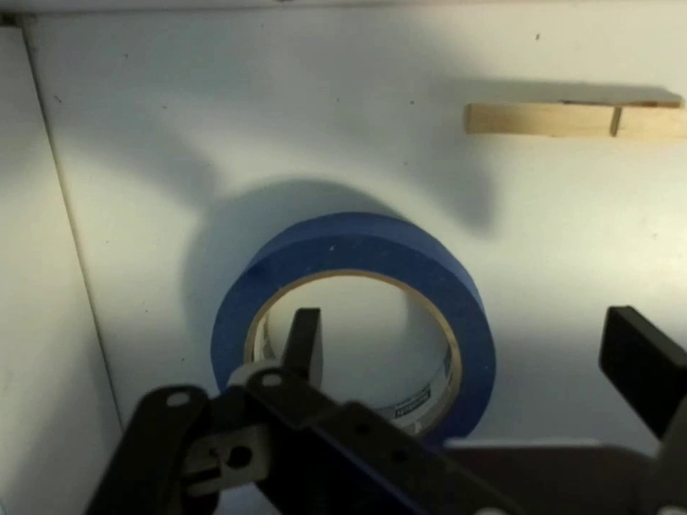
the wooden clothespin seen at [542, 121] distance to camera ... 16.8 centimeters
range to the spot at [81, 211] ... 21.1 centimeters
line length the tape seen at [348, 251] to the wooden clothespin seen at [542, 121] ... 7.6 centimeters
distance from camera to the tape seen at [348, 251] ... 17.5 centimeters
the spot at [147, 146] distance to camera ... 19.9 centimeters
the spot at [250, 49] range from camera ... 18.2 centimeters
depth to the spot at [528, 420] ... 22.4 centimeters
lens-to-spot at [470, 322] distance ... 18.1 centimeters
